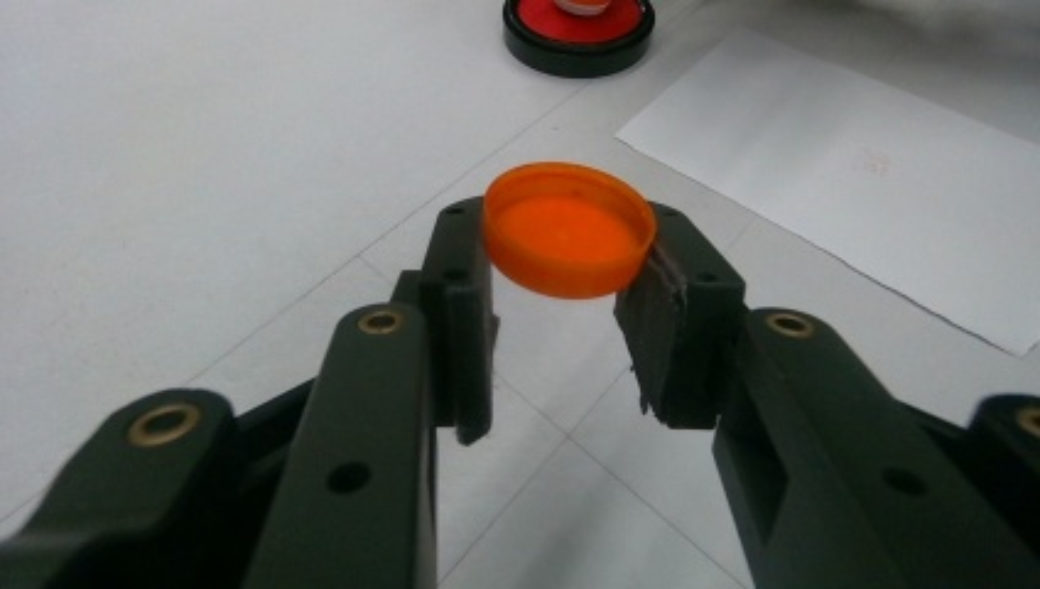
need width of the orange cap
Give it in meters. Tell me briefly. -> Around 0.032 m across.
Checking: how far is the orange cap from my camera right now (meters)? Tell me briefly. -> Looks like 0.099 m.
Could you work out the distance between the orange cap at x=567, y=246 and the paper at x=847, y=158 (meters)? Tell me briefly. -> About 0.164 m.
